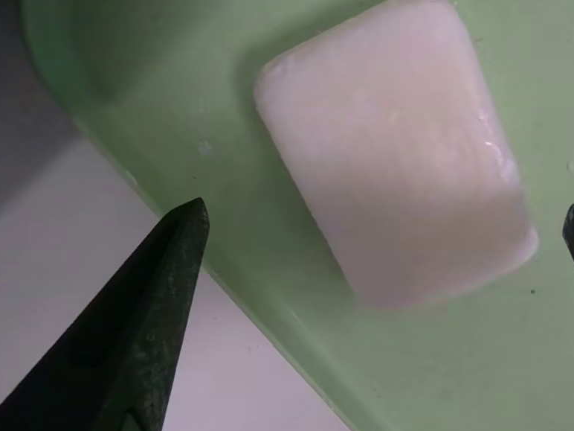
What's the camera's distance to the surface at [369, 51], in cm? 12.0
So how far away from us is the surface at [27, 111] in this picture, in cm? 17.7
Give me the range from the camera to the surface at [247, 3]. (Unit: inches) 5.8
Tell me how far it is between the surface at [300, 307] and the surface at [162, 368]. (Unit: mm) 93
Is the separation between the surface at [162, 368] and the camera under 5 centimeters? No
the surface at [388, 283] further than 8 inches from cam No
